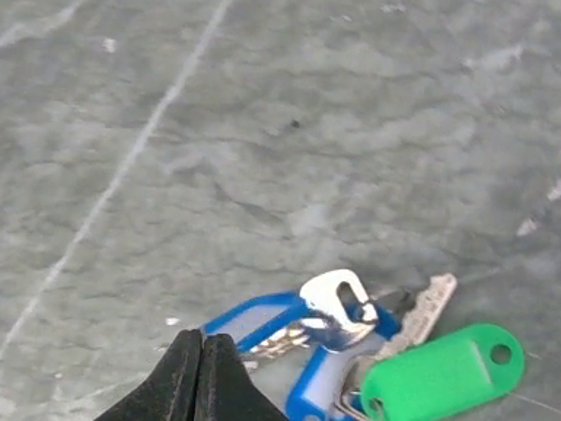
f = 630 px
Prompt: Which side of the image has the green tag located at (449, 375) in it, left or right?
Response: right

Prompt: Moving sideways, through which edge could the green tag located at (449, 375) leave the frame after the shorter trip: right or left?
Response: right

